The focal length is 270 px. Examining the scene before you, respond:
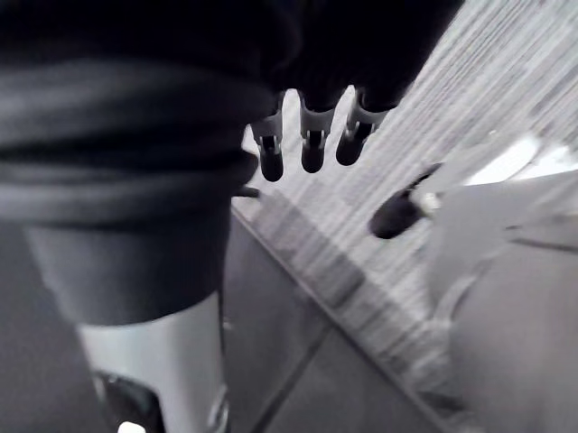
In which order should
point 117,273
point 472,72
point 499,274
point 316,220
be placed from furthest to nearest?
point 316,220 > point 472,72 > point 499,274 > point 117,273

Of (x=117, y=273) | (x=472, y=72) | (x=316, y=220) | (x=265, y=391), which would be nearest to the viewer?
(x=117, y=273)

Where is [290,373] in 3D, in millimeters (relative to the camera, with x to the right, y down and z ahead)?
(8, 150, 279)

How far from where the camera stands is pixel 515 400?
0.11 m

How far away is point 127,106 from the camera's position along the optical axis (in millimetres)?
41

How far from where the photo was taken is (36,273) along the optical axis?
198mm

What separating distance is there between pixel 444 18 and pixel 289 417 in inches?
11.11

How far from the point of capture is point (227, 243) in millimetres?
77

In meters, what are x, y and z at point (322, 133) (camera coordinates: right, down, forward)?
(0.024, -0.055, 0.161)

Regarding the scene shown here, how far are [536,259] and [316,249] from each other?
1.752ft

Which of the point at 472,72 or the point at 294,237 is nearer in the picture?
the point at 472,72

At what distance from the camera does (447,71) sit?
0.51 metres

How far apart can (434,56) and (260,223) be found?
1.693 feet

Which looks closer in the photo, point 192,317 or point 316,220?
point 192,317

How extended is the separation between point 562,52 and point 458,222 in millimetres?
479

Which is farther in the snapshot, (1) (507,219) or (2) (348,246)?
(2) (348,246)

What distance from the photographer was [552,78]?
44.1 centimetres

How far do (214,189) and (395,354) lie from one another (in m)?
0.67

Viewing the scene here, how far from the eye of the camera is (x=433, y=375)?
1.888ft

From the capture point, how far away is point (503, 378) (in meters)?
0.12

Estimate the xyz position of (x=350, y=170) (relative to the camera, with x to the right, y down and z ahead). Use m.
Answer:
(0.153, -0.126, 0.609)

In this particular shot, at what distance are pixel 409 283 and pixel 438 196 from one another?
1.195ft

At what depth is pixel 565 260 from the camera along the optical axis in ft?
0.41
